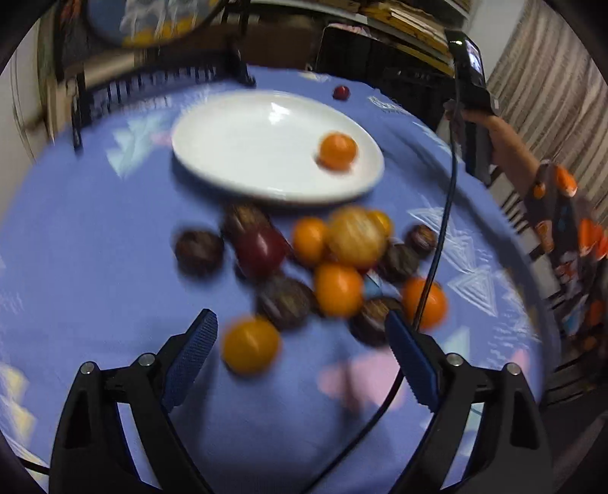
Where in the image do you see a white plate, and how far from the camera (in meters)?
(274, 148), 0.271 meters

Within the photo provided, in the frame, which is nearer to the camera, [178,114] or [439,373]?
[439,373]

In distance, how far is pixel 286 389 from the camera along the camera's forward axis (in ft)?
0.444

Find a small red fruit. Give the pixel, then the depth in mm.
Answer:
[340, 92], 440 mm

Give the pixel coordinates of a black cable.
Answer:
[439,247]

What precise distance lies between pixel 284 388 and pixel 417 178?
33.9 centimetres

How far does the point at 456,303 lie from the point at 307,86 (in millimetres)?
557

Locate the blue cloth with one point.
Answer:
[94, 247]

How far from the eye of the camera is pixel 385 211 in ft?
0.845

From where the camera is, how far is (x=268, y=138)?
0.922 feet

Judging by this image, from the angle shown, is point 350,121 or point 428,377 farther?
point 350,121

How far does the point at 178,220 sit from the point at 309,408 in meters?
0.188

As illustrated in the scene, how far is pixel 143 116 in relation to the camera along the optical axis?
286 mm

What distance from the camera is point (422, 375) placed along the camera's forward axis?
70 millimetres

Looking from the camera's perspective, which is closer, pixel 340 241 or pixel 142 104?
pixel 340 241

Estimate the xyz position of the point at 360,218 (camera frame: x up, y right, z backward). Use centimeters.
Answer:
(2.2, 4.1, -15.5)

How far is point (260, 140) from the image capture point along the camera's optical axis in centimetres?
27.6

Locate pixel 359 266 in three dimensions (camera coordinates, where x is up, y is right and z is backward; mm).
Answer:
(-11, 41, -158)

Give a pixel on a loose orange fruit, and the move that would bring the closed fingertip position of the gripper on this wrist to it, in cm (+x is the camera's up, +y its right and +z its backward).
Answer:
[251,343], offset (-1.6, -2.7, 1.2)

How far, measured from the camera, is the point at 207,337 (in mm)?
103

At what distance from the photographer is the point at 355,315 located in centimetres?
16.4

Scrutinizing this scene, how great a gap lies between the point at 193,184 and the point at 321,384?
21.9 cm
